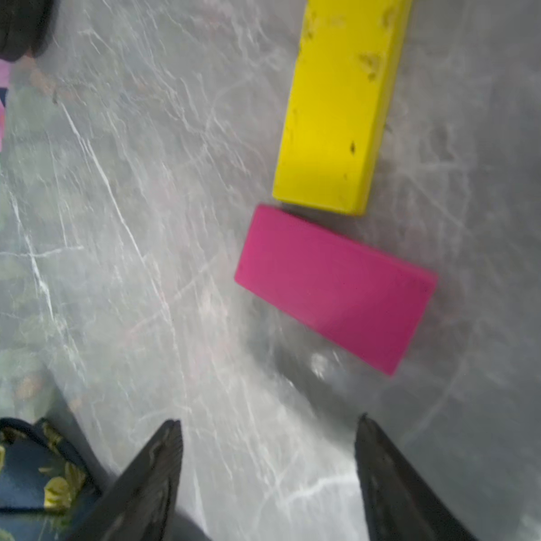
Find the gripper displacement, left-right and up-down in the camera view, that aligns it with the yellow block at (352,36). Use a full sentence.

Relative to where the gripper currently aims, the yellow block lies 1.0 inches to the right and 4.1 inches up.

How far is the yellow block beyond where the jaws currently end, along the gripper axis? Use a full sentence.

To be level with the yellow block, the gripper must still advance 1.7 inches.

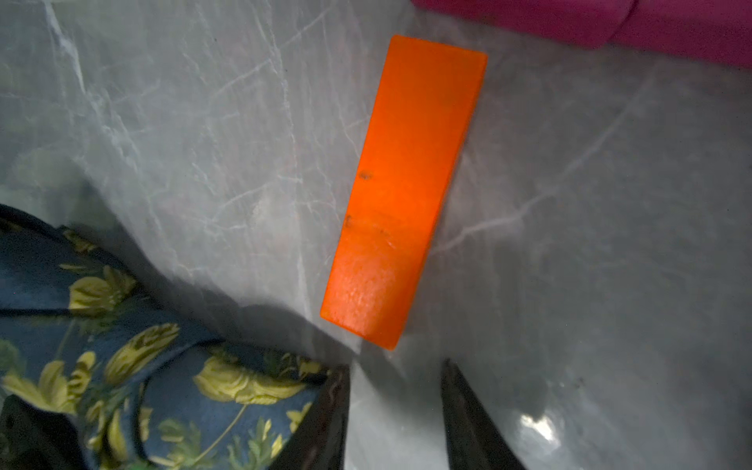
Find the gripper displacement, left-right and up-down in the camera view, that aligns it with the orange block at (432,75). Use a full sentence.

Relative to where the gripper currently aims, the orange block lies 0.5 inches to the right and 3.6 inches up.

How far is the orange block beyond where the jaws currently end, along the gripper axis? Use a full sentence.

To be level with the orange block, the gripper must still advance 0.9 inches.

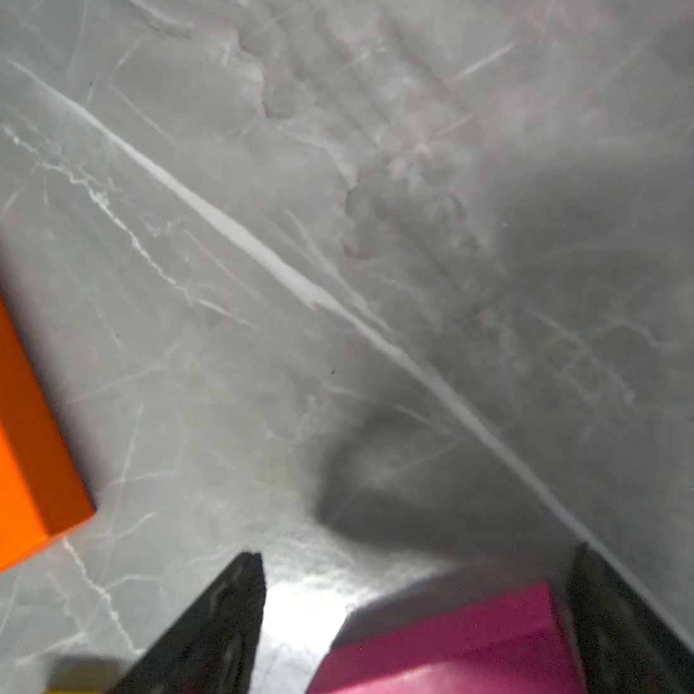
Find the gripper displacement, left-right and up-down in the camera view, that aligns it with the orange bar at (7,481). Use a full sentence.

Relative to where the gripper currently aims, the orange bar at (7,481) lies 4.2 inches to the left and 0.2 inches up.

How far is the orange bar at (7,481) beyond where the jaws currently end, along the gripper axis? Use a full sentence.

To be level with the orange bar at (7,481), the gripper must still advance 0.9 inches.

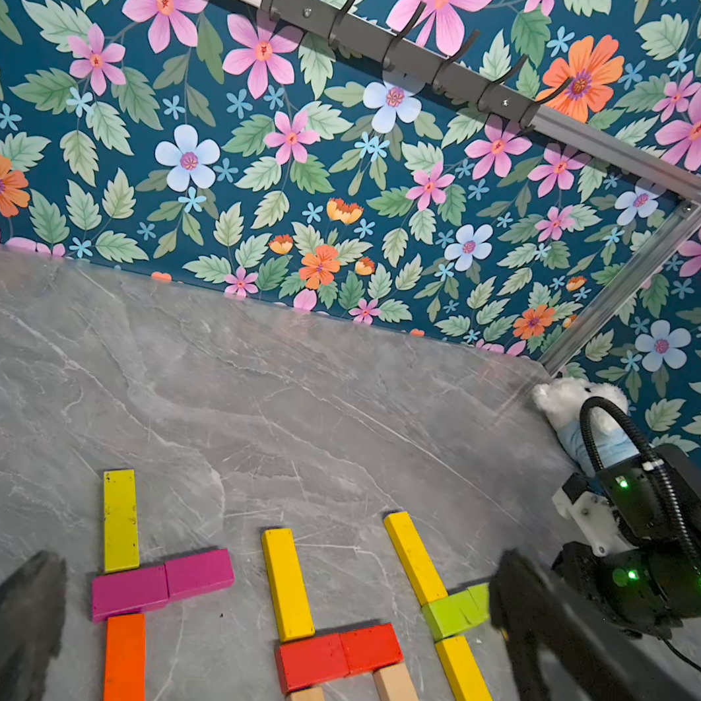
Find the gripper displacement, left-right and up-down in the camera view, that aligns it with the yellow block at (291,602). Use a full sentence.

Relative to where the gripper currently aims, the yellow block at (291,602) lies 0.1 inches to the right and 12.3 inches down.

How far is the yellow block at (291,602) beyond where the jaws currently end, along the gripper axis? Use a full sentence.

To be level with the yellow block at (291,602), the gripper must still advance 7.5 inches.

